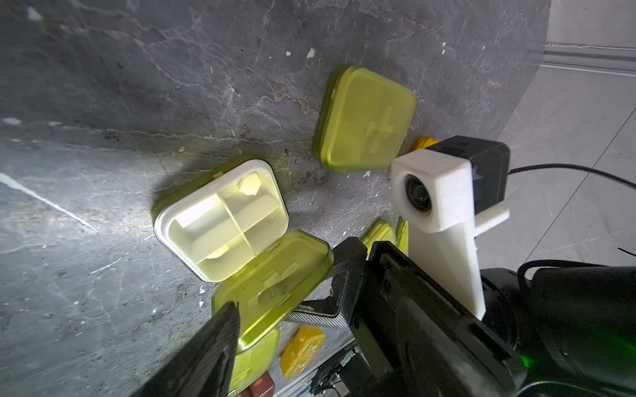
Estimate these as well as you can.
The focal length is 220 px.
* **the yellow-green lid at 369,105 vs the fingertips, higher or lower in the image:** higher
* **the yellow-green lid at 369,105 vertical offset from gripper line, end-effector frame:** 7 cm up
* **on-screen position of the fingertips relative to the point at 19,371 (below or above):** above
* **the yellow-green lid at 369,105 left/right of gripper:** right
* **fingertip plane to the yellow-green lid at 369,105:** 10 cm
